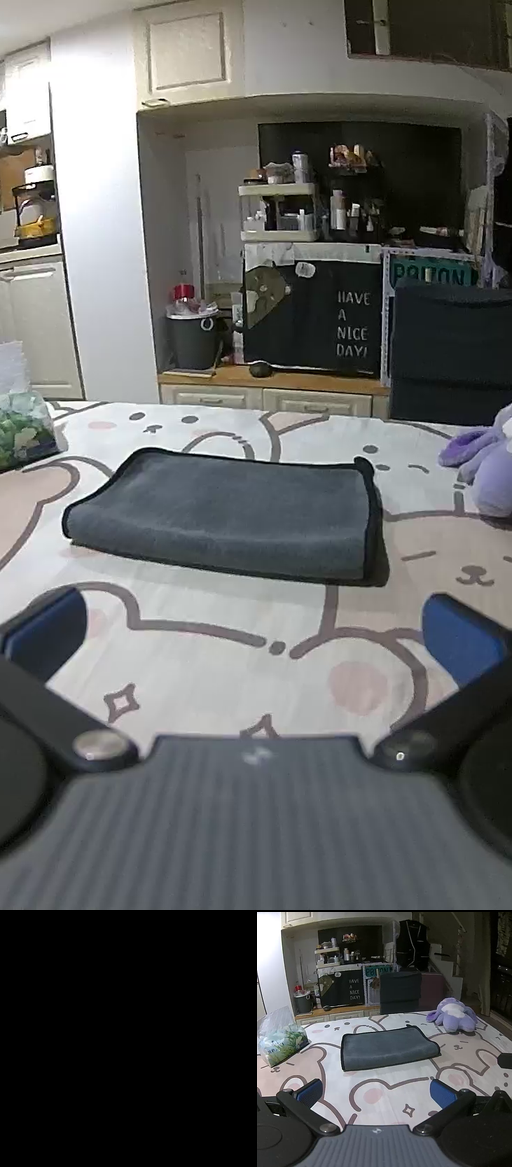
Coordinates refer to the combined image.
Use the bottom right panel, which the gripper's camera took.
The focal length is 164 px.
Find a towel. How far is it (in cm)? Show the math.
Location: (388, 1047)
Endpoints: (340, 1054), (432, 1040)
Span in pixels = √((432 - 340)² + (1054 - 1040)²) = 93 px
True span ≈ 30.3 cm
Distance = focal length × true span / span in pixels = 164 × 30.3 / 93 = 53.4 cm
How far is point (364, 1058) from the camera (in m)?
0.452
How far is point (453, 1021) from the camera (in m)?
0.584
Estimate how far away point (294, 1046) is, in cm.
50.9
